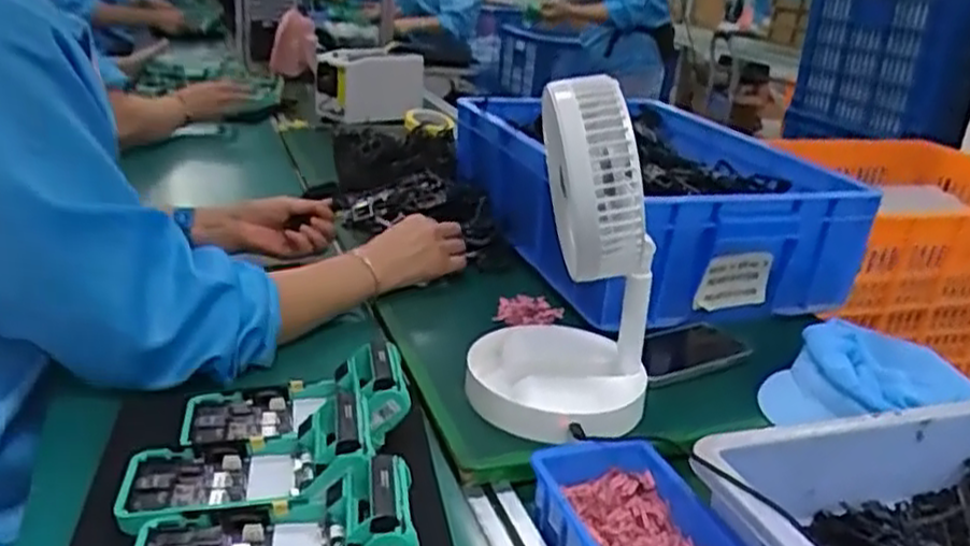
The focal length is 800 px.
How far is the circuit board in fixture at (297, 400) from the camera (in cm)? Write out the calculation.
Endpoints: (178, 443), (405, 374)
Real size ≈ 19.1 cm
Size in the image = √((405 - 178)² + (443 - 374)²) = 237 px
Distance = focal length × real size / size in the image = 800 × 19.1 / 237 = 64.5 cm
